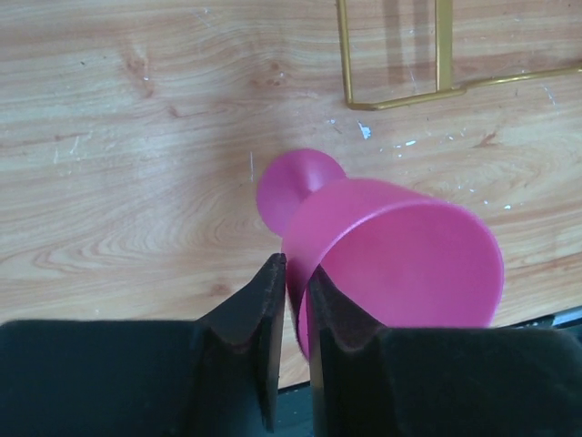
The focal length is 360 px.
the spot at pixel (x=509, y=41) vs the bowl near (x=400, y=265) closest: the bowl near (x=400, y=265)
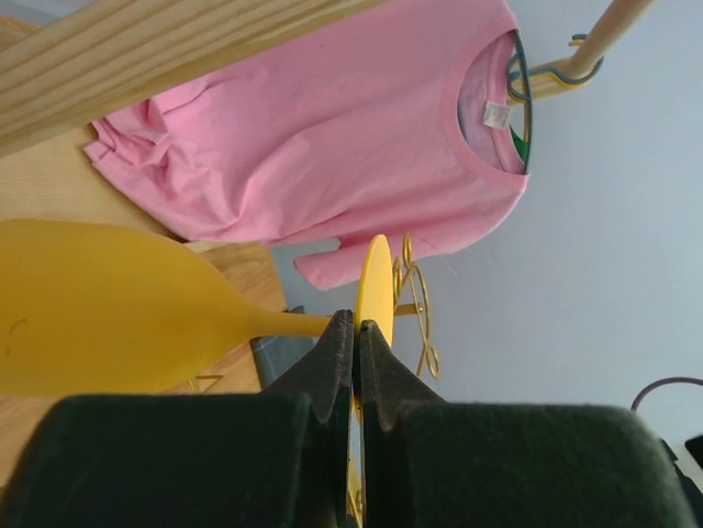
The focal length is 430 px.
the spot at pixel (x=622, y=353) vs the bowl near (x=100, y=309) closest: the bowl near (x=100, y=309)
